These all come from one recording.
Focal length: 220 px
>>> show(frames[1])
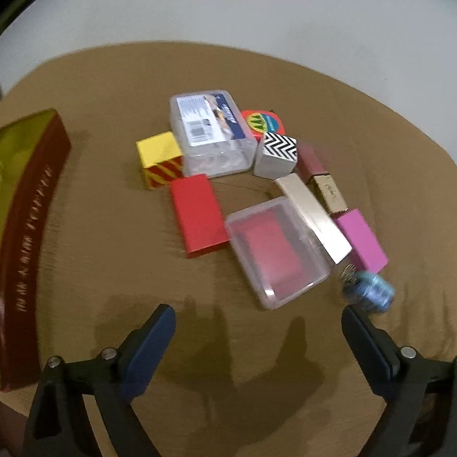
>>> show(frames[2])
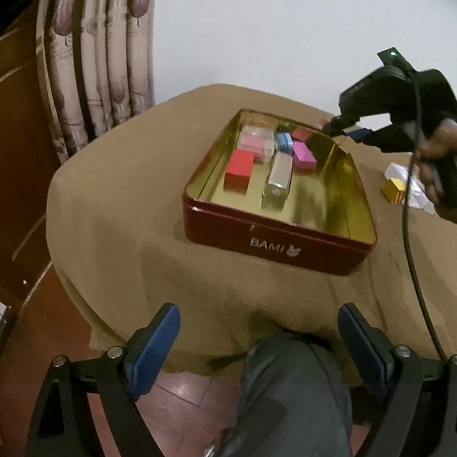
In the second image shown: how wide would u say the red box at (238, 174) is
Just about 3 centimeters.
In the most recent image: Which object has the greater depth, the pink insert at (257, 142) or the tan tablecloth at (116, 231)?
The pink insert, I'd say.
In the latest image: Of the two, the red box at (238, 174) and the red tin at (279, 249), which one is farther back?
It's the red box.
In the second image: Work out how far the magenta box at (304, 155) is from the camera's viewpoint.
Somewhere near 32 centimeters.
